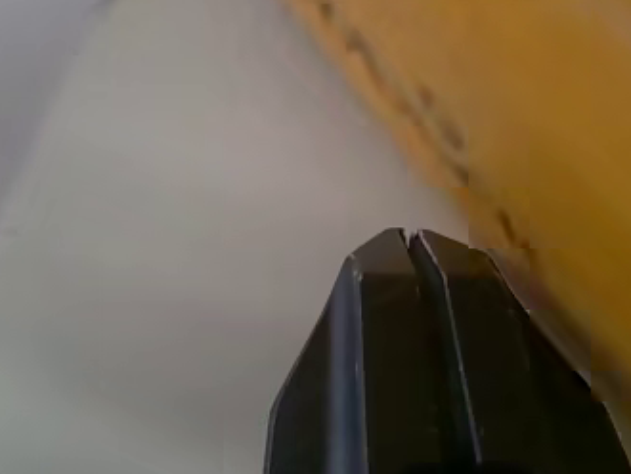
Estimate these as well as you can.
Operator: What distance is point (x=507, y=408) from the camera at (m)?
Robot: roughly 0.062 metres
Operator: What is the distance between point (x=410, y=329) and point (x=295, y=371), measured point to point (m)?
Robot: roughly 0.012 metres
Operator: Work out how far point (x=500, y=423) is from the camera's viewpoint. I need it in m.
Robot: roughly 0.061 metres
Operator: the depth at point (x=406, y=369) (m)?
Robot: roughly 0.064 metres
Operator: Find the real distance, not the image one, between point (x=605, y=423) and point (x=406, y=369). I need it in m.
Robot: roughly 0.019 metres
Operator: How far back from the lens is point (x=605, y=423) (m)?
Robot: roughly 0.067 metres
